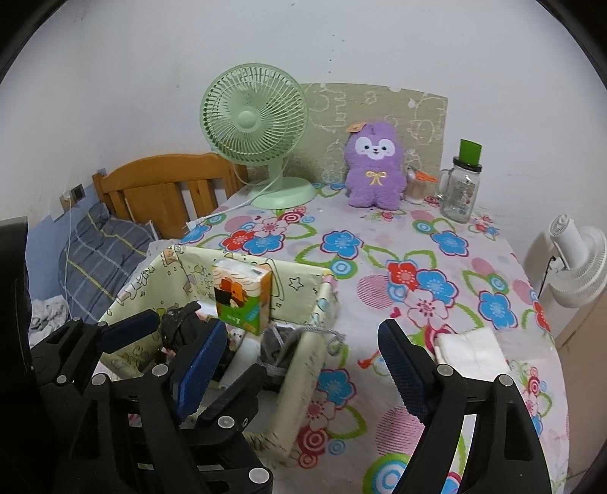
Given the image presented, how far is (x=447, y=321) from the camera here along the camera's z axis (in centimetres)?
25.5

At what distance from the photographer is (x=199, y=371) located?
0.079 m

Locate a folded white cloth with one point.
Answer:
[470,346]

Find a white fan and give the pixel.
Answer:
(576, 266)

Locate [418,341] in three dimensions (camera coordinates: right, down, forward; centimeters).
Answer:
(13.8, 9.6, 23.9)

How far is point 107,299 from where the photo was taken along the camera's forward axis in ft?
2.000

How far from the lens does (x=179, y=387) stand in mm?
65

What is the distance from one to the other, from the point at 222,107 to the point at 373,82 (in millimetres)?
365

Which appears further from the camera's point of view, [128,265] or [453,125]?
[128,265]

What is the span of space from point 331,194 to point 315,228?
170 millimetres

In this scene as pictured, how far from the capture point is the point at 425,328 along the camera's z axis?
25.2cm

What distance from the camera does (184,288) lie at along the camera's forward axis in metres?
0.266

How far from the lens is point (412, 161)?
528 mm

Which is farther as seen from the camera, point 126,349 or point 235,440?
point 126,349

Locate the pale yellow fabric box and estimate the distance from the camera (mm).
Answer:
(299, 288), 218 mm

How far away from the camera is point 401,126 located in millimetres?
482

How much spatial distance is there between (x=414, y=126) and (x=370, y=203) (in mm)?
252

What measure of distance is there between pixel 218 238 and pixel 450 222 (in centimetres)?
50.1

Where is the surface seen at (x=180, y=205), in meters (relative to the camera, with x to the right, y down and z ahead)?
(-0.465, -0.210, 0.799)

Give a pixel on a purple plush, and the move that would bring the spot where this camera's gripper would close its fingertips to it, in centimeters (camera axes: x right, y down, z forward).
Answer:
[374, 171], offset (15.5, -22.8, 33.2)
